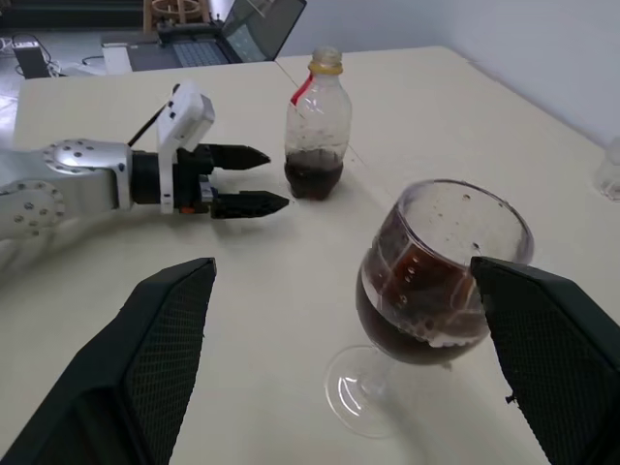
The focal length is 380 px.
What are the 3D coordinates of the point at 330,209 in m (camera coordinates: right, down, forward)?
(0.032, -0.026, 0.438)

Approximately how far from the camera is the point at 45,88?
1.850 ft

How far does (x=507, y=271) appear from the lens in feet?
0.29

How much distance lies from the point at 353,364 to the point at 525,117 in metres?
0.59

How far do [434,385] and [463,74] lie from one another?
68.3 cm

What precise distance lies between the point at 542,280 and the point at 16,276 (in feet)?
1.28

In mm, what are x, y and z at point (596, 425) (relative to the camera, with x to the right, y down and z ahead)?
(47, 31, 62)

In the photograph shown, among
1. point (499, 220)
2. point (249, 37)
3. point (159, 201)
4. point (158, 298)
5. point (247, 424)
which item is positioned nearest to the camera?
point (158, 298)

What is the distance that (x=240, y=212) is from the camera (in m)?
0.37

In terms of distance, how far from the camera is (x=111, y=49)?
3.343 ft

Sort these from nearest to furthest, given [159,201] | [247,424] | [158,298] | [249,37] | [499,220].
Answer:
[158,298], [499,220], [247,424], [159,201], [249,37]

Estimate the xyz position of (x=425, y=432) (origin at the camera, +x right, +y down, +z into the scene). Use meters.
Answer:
(0.090, 0.145, 0.278)

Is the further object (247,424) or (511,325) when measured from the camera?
(247,424)

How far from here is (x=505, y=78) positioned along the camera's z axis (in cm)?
76.5

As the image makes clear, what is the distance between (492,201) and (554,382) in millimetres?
123

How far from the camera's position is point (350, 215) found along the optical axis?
0.43 meters

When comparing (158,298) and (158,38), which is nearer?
(158,298)

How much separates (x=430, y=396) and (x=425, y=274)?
7.07 inches

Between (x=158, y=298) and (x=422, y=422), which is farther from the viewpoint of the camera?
(x=422, y=422)

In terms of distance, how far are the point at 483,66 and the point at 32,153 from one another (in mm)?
818

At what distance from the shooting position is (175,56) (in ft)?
3.33

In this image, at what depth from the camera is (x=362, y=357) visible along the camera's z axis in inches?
12.36

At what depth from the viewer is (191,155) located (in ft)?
1.18
